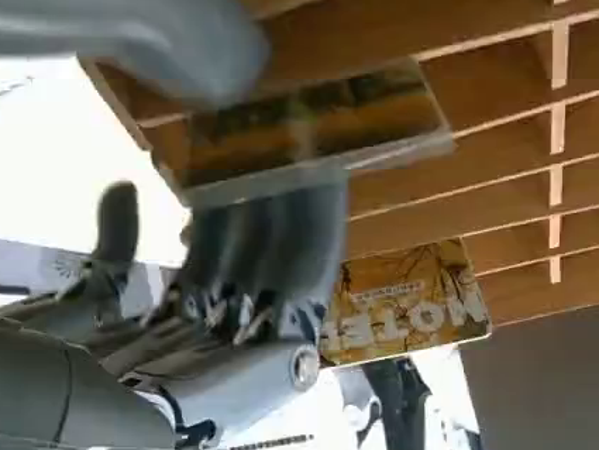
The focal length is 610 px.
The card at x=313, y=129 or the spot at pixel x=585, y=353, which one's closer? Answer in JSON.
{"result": "card at x=313, y=129"}
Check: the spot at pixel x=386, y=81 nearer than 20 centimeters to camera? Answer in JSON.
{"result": true}
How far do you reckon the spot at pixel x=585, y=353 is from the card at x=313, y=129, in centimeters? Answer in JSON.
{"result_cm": 24.3}
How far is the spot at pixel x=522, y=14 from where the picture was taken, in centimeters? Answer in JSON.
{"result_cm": 13.6}
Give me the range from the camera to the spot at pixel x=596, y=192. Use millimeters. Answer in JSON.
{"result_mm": 191}
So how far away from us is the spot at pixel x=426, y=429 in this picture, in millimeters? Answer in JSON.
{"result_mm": 1987}
